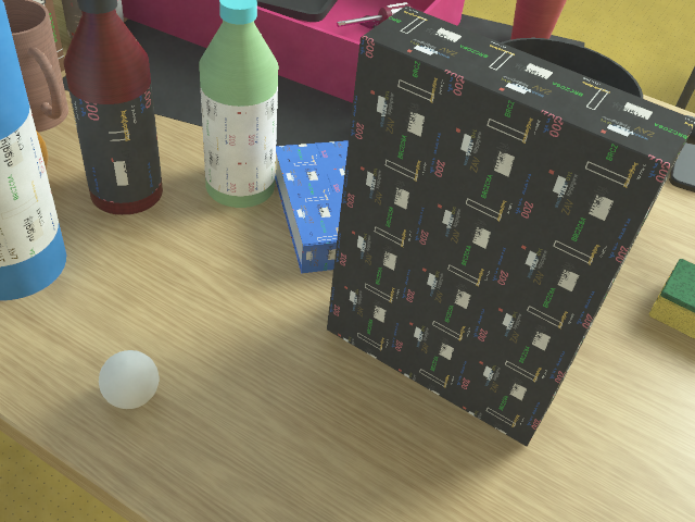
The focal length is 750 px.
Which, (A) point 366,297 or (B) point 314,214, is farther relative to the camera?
(B) point 314,214

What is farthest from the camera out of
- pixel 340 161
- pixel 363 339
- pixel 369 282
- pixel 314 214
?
pixel 340 161

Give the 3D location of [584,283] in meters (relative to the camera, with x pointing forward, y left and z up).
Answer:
(0.446, -0.142, -0.013)

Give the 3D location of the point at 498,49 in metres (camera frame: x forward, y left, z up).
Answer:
(0.439, -0.089, 0.124)

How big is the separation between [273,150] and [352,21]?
1.103 feet

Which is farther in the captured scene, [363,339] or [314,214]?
[314,214]

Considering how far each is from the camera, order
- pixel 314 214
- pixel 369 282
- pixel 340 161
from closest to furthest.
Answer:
pixel 369 282
pixel 314 214
pixel 340 161

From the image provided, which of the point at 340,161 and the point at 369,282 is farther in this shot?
the point at 340,161

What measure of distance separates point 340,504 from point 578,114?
305 mm

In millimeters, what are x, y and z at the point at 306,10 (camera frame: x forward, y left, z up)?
(998, 54, 335)

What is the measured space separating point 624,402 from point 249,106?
0.399 meters

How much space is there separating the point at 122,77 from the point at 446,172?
11.80 inches

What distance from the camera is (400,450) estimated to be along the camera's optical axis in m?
0.555

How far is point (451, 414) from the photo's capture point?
58.1 centimetres

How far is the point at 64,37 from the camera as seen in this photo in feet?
2.977

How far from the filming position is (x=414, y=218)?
495 mm

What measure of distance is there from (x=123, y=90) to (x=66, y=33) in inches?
14.60

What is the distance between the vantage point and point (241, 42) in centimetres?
61.7

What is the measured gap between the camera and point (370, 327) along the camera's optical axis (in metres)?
0.591

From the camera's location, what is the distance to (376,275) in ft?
1.806

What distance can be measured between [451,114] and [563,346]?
170 mm

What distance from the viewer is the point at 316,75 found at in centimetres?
86.6

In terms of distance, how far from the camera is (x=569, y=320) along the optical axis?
46.9 cm
